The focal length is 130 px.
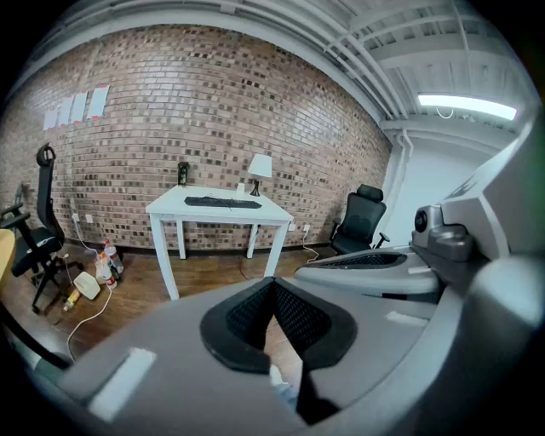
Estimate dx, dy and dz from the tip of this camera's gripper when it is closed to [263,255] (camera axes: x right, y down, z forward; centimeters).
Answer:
(-10.8, 44.7, 146.9)

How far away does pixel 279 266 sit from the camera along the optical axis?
1463 millimetres

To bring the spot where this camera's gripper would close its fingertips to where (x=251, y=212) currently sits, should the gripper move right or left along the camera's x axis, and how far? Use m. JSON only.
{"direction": "left", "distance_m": 0.120}

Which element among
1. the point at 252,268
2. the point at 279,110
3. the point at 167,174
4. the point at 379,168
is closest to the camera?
the point at 167,174

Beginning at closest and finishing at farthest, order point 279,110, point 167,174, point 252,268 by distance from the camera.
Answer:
1. point 167,174
2. point 279,110
3. point 252,268

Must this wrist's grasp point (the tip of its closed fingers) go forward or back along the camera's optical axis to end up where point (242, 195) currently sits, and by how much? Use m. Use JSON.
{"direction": "forward", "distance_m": 0.952}

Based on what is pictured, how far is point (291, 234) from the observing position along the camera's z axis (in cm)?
169.6

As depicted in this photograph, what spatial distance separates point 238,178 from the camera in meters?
1.157

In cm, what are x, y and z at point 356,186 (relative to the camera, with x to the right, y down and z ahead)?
(144.3, -50.2, 192.9)

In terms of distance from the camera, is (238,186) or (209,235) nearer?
(238,186)

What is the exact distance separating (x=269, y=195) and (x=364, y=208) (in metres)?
1.241

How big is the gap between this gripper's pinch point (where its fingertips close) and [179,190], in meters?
1.010

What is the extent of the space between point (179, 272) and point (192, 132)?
4.100 feet

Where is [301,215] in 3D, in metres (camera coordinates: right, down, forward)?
(0.397, -0.006, 1.651)

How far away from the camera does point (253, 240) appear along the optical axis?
1.397 metres

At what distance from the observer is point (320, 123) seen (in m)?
1.251

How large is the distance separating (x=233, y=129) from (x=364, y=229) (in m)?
1.861

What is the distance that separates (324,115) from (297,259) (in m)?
1.850

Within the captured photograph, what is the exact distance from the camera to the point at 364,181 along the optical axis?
1.988m

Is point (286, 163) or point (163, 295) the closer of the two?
point (163, 295)

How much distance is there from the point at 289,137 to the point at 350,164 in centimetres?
111.5

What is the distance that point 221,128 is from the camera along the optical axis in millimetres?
927

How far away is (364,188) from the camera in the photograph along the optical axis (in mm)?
1469

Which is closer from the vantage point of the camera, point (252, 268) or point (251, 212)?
point (251, 212)

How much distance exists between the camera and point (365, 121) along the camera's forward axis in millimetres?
1507

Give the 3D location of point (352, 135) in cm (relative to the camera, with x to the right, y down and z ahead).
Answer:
(118.4, -117.4, 150.6)

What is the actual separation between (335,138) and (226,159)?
1.359 m
